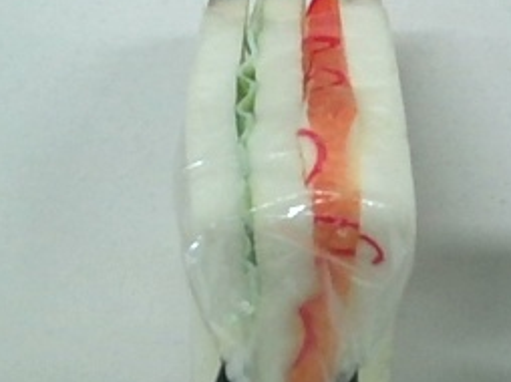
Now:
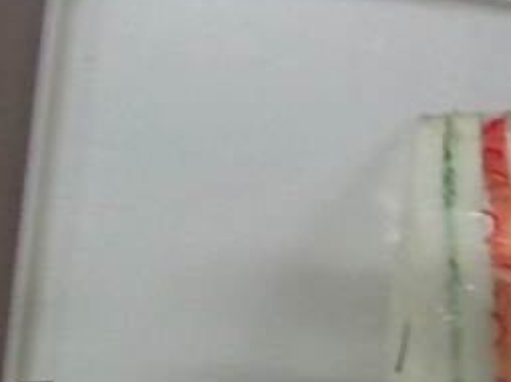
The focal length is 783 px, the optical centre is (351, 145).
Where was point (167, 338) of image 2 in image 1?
[37, 281]
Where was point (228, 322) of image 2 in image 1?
[111, 252]
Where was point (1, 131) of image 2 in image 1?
out of view
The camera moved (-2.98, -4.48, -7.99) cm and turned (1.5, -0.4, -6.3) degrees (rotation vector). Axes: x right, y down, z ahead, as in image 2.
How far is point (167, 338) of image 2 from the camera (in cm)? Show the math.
Match in image 1: (37, 281)
Lens distortion: small
Without the rotation = (37, 281) rotated by (-1.5, 0.4, 6.3) degrees = (28, 267)
Disparity in x = 28 - 167 = -139 px
Pixels from centre = 28 - 351 = -323 px
Depth = (focal length · move right - pixels from centre · move ahead) / disparity = (783 · (-2.98) - (-323) · (-7.99)) / (-139) = (-2333.34 - 2580.77) / (-139) = -4914.11 / (-139) = 35.4 cm
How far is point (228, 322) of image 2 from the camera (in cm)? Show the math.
Match in image 1: (111, 252)
Lens distortion: small
Without the rotation = (111, 252) rotated by (-1.5, 0.4, 6.3) degrees = (105, 246)
Disparity in x = 105 - 228 = -123 px
Pixels from centre = 105 - 351 = -246 px
Depth = (focal length · move right - pixels from centre · move ahead) / disparity = (783 · (-2.98) - (-246) · (-7.99)) / (-123) = (-2333.34 - 1965.54) / (-123) = -4298.88 / (-123) = 35.0 cm
